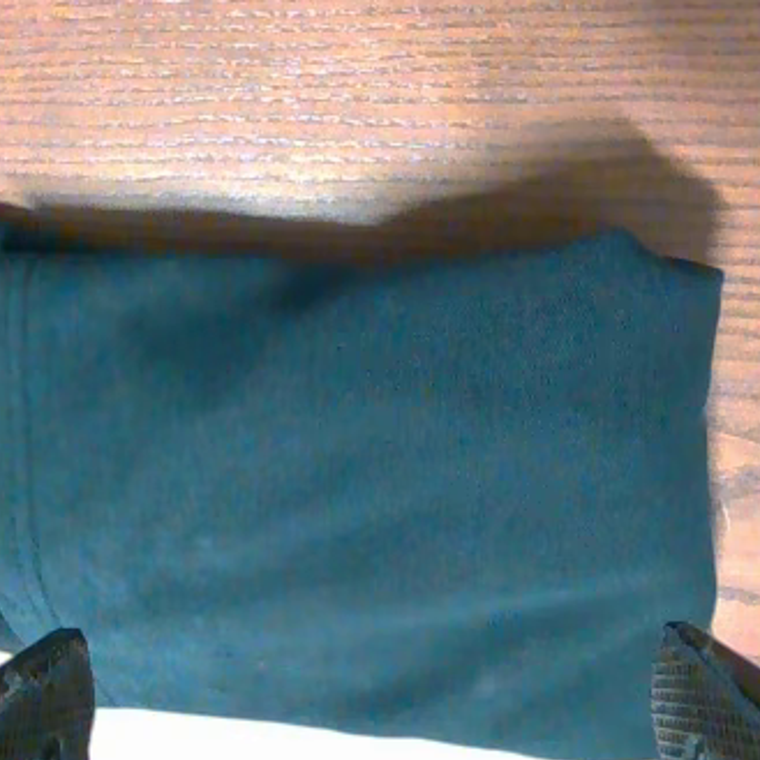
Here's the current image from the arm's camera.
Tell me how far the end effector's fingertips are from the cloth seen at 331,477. 11.2cm
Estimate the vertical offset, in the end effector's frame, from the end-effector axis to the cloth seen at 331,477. 3.0cm down
